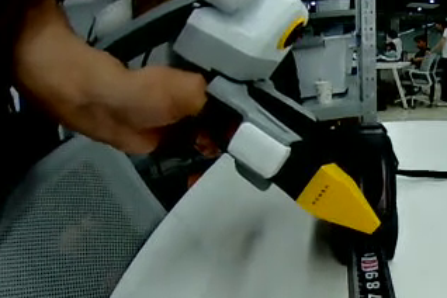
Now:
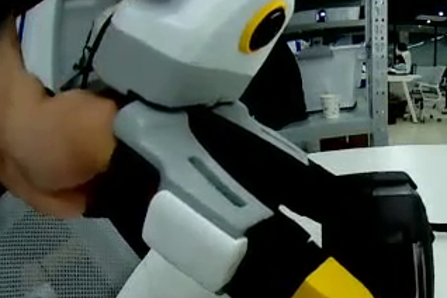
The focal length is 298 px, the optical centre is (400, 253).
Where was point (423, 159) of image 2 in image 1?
[410, 132]
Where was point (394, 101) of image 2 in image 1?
[384, 87]
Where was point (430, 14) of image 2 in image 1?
[421, 2]
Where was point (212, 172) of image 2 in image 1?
[266, 115]
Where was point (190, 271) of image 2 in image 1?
[254, 163]
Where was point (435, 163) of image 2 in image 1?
[414, 135]
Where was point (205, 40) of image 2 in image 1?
[262, 41]
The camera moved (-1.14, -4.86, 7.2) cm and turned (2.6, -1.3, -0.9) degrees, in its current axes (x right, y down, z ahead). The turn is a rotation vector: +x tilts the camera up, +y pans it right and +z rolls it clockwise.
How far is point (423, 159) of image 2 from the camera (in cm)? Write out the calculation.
In image 1: (410, 132)
Lens distortion: too large to triangulate
Depth by eye ≈ 41.0 cm
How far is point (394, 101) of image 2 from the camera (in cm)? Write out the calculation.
In image 1: (384, 87)
Lens distortion: too large to triangulate
Depth by eye ≈ 412.0 cm
